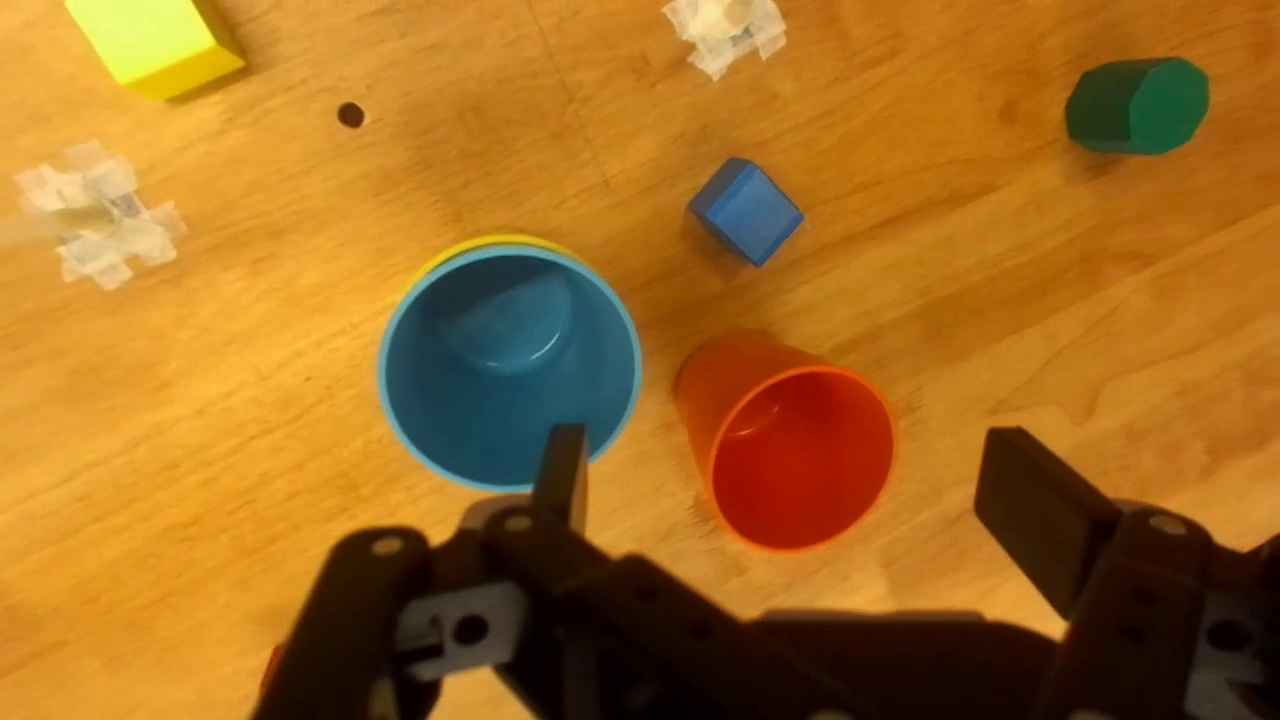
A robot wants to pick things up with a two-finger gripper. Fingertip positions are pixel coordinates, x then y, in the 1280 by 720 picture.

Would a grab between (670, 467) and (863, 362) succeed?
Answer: Yes

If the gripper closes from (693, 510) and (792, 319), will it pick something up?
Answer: Yes

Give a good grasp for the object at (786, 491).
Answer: [[693, 503], [857, 356]]

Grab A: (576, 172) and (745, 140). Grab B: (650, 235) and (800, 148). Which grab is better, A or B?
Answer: B

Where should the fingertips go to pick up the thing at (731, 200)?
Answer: [[654, 221], [815, 194]]

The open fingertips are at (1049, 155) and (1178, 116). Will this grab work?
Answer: Yes

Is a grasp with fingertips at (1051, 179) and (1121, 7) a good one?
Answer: Yes

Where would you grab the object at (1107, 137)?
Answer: [[1100, 175], [1129, 34]]

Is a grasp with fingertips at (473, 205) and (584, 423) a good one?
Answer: Yes

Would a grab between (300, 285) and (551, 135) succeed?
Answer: No

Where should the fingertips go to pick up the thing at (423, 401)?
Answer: [[403, 333], [597, 246]]

